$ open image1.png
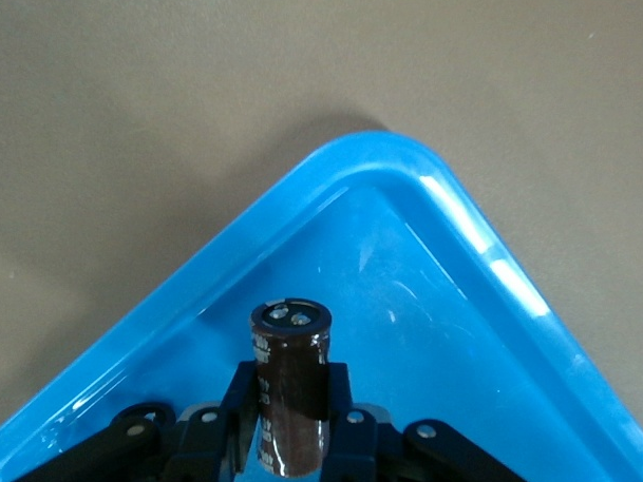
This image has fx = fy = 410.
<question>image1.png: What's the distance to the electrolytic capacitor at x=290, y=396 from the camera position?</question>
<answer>14.2cm.</answer>
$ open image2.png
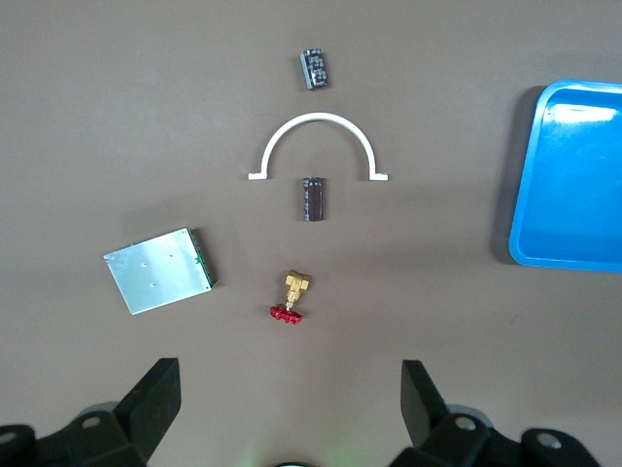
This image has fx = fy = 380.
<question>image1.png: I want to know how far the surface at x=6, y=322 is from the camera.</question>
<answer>19.2cm.</answer>
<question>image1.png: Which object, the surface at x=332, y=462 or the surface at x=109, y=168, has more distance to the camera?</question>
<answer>The surface at x=109, y=168 is farther.</answer>
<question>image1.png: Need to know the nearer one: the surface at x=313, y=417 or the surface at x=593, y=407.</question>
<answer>The surface at x=313, y=417, it seems.</answer>
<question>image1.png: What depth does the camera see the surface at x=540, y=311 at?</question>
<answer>Roughly 16.2cm from the viewpoint.</answer>
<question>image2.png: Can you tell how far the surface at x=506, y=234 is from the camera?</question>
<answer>Approximately 58.1cm.</answer>
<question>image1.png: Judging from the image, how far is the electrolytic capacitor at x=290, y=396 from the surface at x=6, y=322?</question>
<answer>Close to 14.9cm.</answer>
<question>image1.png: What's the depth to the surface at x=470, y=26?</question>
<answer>Close to 16.2cm.</answer>
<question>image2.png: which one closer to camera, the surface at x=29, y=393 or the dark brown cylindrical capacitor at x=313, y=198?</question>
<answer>The dark brown cylindrical capacitor at x=313, y=198, it seems.</answer>
